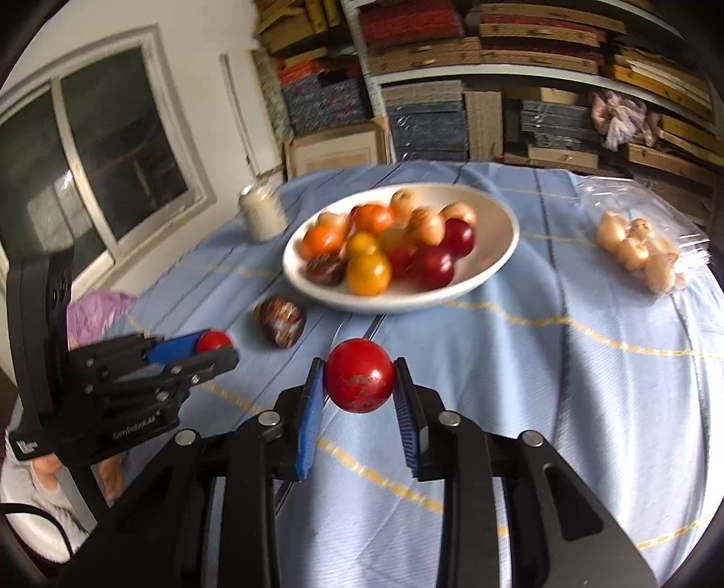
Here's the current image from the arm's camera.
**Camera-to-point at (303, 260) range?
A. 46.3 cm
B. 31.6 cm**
B. 31.6 cm

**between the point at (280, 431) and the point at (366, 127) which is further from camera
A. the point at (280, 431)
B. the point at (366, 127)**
B. the point at (366, 127)

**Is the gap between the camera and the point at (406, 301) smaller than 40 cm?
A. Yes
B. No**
A. Yes

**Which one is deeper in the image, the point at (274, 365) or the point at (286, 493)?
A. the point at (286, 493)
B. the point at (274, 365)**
B. the point at (274, 365)

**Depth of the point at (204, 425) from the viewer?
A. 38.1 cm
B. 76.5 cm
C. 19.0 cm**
C. 19.0 cm

